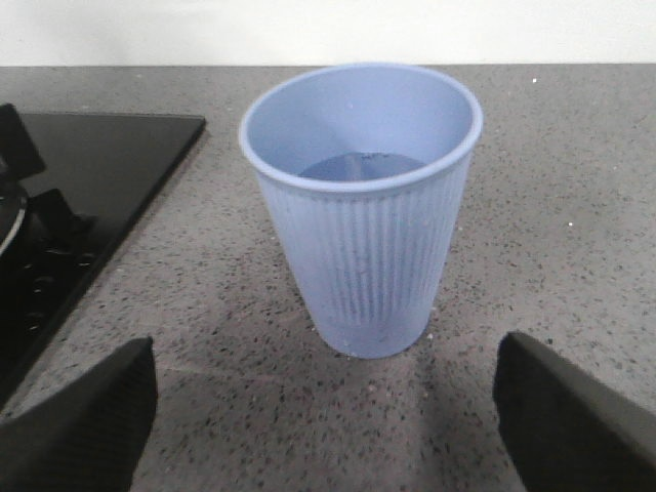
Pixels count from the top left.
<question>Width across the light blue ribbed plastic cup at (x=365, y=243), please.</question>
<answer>around 70 millimetres</answer>
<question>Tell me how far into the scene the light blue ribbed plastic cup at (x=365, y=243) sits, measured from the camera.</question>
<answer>around 156 millimetres</answer>
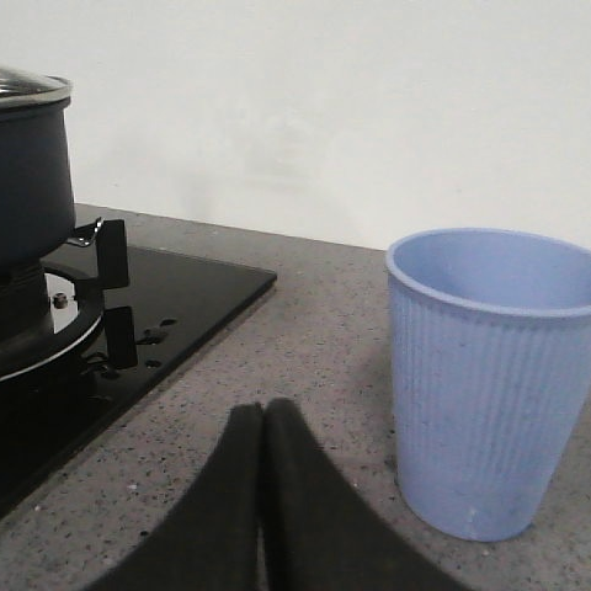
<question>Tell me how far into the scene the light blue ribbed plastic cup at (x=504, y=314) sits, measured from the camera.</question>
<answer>around 185 millimetres</answer>
